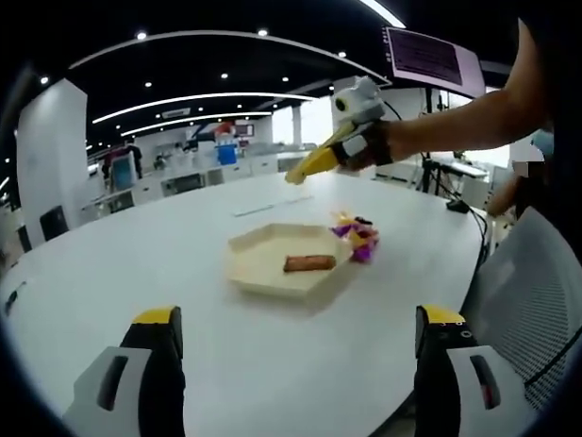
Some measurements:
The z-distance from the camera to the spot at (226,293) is 0.280 m.
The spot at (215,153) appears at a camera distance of 2.424 m.
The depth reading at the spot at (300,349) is 0.185 m.
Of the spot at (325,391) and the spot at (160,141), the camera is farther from the spot at (160,141).
